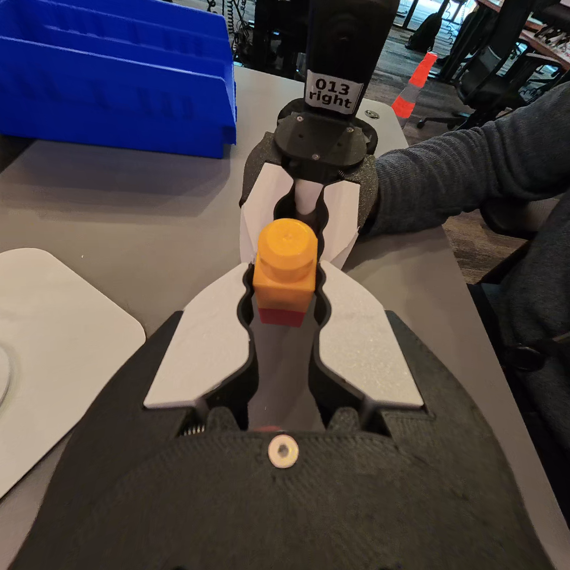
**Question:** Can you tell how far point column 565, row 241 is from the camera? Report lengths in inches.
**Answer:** About 10 in

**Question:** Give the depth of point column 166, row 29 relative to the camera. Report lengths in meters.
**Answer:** About 0.36 m

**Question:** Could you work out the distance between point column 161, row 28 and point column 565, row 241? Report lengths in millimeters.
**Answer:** About 604 mm

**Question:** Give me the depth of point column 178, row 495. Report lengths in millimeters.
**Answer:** About 43 mm

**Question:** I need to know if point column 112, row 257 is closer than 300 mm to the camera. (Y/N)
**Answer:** Y

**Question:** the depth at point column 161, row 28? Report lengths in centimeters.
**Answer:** About 36 cm

